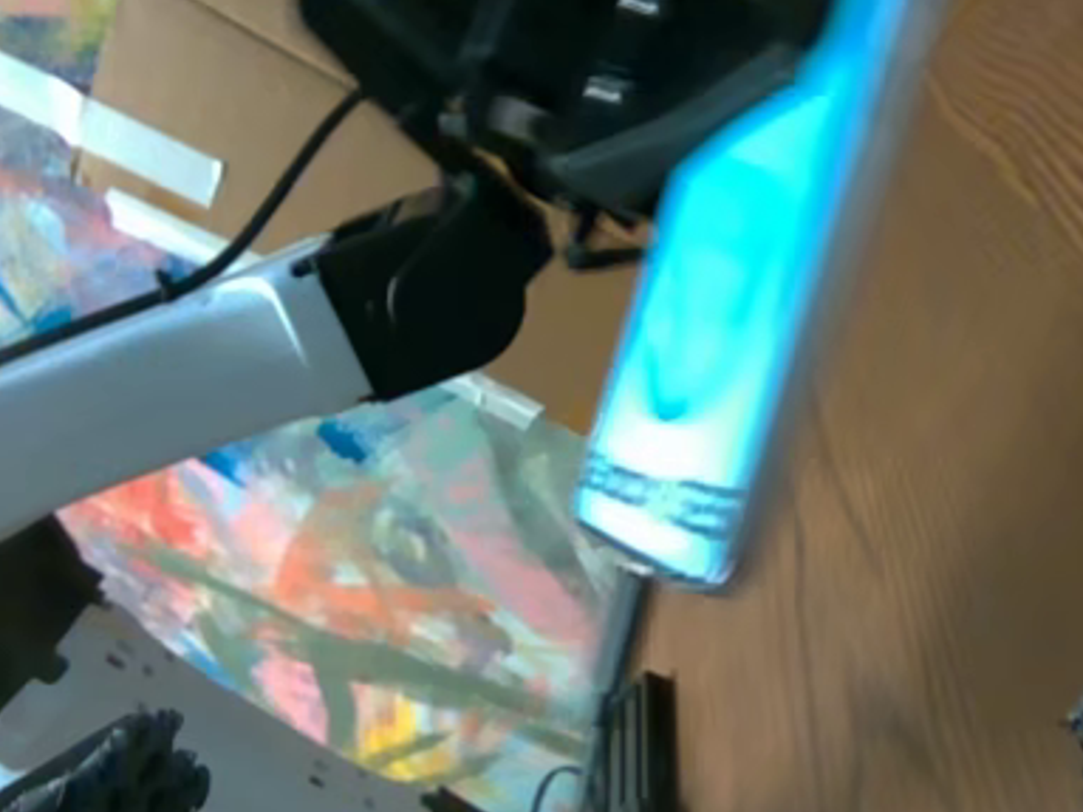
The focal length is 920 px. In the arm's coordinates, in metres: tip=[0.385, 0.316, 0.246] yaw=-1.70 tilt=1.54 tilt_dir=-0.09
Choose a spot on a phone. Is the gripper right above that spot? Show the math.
Phone: at (767, 207)
Going straight down, the gripper lands: below the image
Offset right in the image ≈ 0.044 m
Offset up in the image ≈ 0.084 m
Image right, in the arm's axes = (cos(yaw), sin(yaw)) = (cos(-1.70), sin(-1.70)) = (-0.129, -0.992)
Image up, in the arm's axes = (-sin(yaw), cos(yaw)) = (0.992, -0.129)
Move = offset right × image right + offset up × image up = 0.044 × (-0.129, -0.992) + 0.084 × (0.992, -0.129) = (0.078, -0.054) m
Goal = tip + move = (0.385, 0.316) + (0.078, -0.054) = (0.463, 0.262) m
Distance to move = √(0.078² + (-0.054)²) = 0.095 m
Lined up (within 0.02 m)? 0.095 ≥ 0.02, so no
